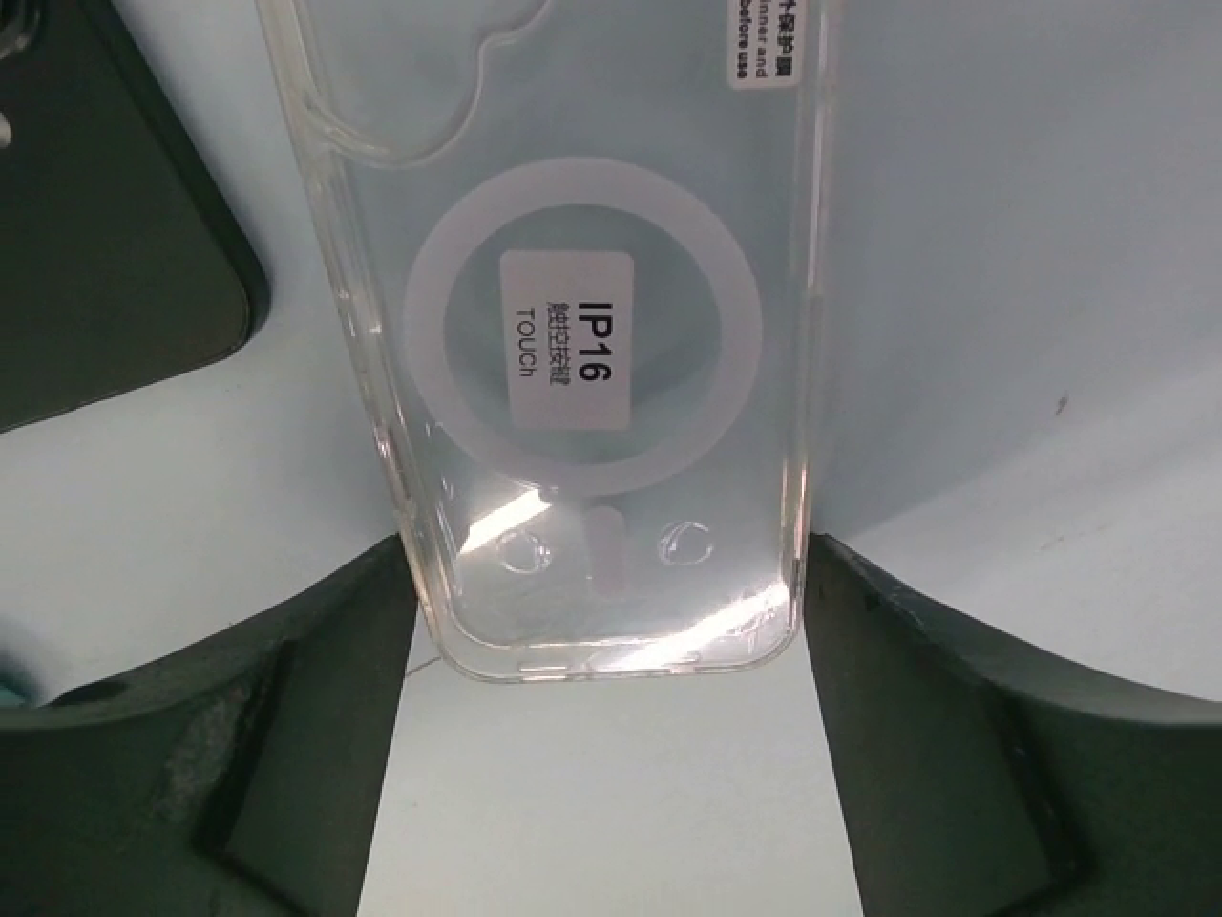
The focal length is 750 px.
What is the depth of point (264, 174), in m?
0.112
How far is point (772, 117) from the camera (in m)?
0.106
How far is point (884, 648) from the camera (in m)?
0.101
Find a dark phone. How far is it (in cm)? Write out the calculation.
Location: (134, 285)
Edges: (134, 44), (134, 386)
Size in pixels = 386 - 44 = 342 px
Physical size ≈ 5.2 cm
Distance from the camera = focal length · physical size / size in pixels = 750 · 5.2 / 342 = 11.4 cm
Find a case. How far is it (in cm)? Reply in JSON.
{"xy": [566, 190], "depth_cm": 10.9}
